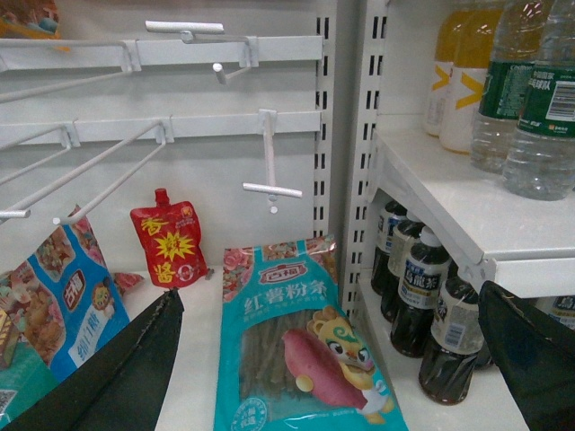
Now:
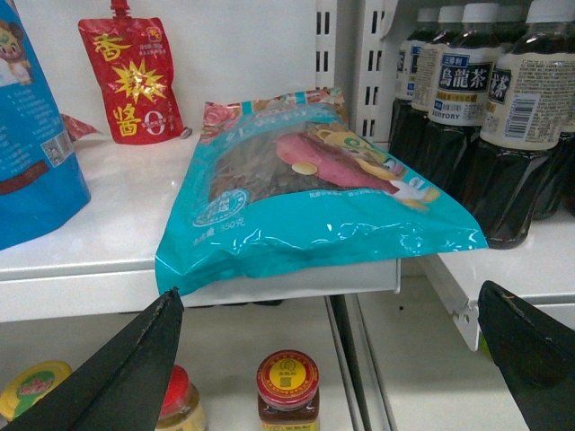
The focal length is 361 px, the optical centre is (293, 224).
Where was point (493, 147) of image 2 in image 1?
[438, 344]
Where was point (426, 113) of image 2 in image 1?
[398, 280]
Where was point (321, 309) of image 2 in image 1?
hidden
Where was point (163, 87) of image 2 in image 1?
[193, 247]
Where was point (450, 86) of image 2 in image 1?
[412, 283]
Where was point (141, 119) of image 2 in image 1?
[175, 272]
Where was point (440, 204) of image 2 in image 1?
[393, 418]
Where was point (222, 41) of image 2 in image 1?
[238, 205]
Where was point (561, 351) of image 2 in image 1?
on the gripper
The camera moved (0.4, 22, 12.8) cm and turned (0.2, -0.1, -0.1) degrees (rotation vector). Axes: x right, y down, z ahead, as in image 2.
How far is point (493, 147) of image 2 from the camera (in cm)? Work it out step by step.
Match in image 1: (438, 344)
Lens distortion: small
Corrected for the turn = (438, 344) rotated by (-0.2, 0.1, 0.1) degrees = (439, 346)
Shift in y = 346 − 147 = 199 px
Pixels from centre = 346 − 224 = 122 px
Depth = (focal length × move down − pixels from centre × move ahead) ÷ shift = (361 × 22 − 122 × 12.8) ÷ 199 = (7942 − 1561.6) ÷ 199 = 6380.4 ÷ 199 = 32.1 cm
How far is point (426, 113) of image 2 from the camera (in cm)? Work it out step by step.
Match in image 1: (398, 280)
Lens distortion: small
Corrected for the turn = (398, 280) rotated by (-0.2, 0.1, 0.1) degrees = (399, 282)
Shift in y = 282 − 113 = 169 px
Pixels from centre = 282 − 224 = 58 px
Depth = (focal length × move down − pixels from centre × move ahead) ÷ shift = (361 × 22 − 58 × 12.8) ÷ 169 = (7942 − 742.4) ÷ 169 = 7199.6 ÷ 169 = 42.6 cm
